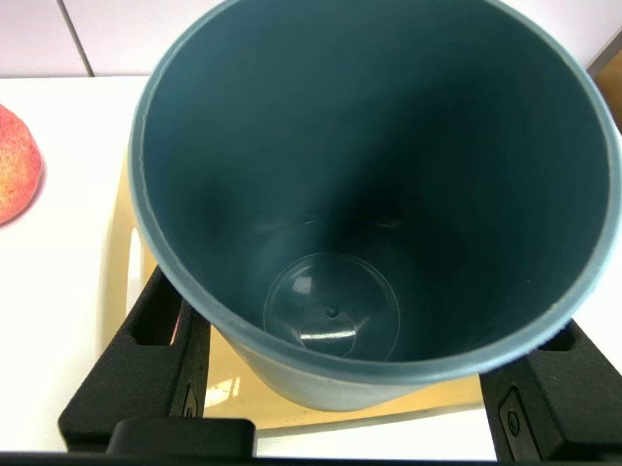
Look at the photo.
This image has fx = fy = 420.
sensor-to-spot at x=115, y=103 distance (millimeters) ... 310
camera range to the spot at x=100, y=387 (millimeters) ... 77
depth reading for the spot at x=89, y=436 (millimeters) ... 70
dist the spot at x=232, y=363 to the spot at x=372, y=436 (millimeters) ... 85
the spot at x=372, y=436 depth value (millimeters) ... 225
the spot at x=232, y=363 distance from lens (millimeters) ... 227
